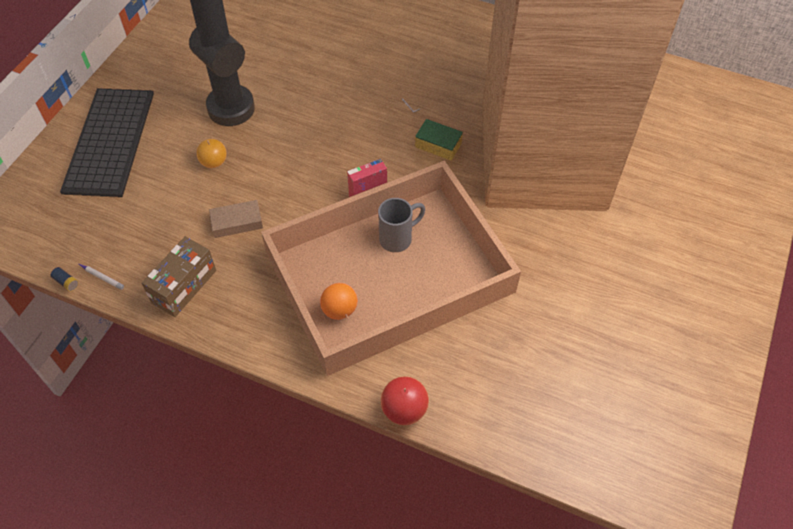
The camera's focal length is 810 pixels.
Hey, which is nearer the camera, the point at (x=393, y=332) or the keyboard at (x=107, y=143)?
Options: the point at (x=393, y=332) | the keyboard at (x=107, y=143)
Answer: the point at (x=393, y=332)
What depth would a depth sensor at the camera report for the box at (x=235, y=218)?
Options: 1.4 feet | 5.4 feet | 3.4 feet | 2.1 feet
Answer: 5.4 feet
How much distance separates the camera from the battery at (x=64, y=278)?
Options: 5.1 feet | 11.7 feet | 7.7 feet
Answer: 5.1 feet
please estimate depth for the pen at (x=102, y=277)
Options: 11.0 feet | 23.2 feet | 5.2 feet
Answer: 5.2 feet
